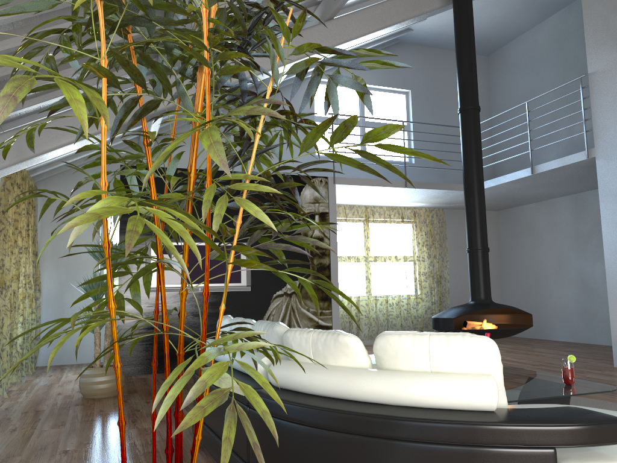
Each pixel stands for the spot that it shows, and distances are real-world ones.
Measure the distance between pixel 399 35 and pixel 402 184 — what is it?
3.38 m

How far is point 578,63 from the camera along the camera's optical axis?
9056 millimetres

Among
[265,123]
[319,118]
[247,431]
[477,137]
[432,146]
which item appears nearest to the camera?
[247,431]

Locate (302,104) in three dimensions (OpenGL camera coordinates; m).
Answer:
(-0.02, 0.35, -1.48)

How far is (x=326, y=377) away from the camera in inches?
84.1

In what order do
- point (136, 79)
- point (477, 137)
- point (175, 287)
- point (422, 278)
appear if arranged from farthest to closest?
point (422, 278) → point (175, 287) → point (477, 137) → point (136, 79)

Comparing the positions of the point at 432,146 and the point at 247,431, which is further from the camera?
the point at 432,146

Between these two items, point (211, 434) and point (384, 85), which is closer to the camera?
point (211, 434)

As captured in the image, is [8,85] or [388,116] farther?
[388,116]

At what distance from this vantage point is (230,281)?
7.00m

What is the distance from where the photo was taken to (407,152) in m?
1.06

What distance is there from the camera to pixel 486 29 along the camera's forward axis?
10.1 metres

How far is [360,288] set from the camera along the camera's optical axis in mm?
14444

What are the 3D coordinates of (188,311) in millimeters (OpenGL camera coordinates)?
(-1525, -1018, -6813)

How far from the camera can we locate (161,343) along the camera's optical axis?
6.65 meters

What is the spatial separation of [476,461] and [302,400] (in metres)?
0.71

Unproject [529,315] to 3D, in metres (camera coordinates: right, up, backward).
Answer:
(2.48, -0.94, -6.01)

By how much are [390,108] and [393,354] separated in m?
8.90

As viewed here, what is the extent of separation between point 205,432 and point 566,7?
9.48 m

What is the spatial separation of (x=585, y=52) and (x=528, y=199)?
8.55 feet

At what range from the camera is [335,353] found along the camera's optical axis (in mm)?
2193

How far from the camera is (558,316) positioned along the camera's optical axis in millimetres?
9365

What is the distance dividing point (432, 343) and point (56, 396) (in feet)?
14.9
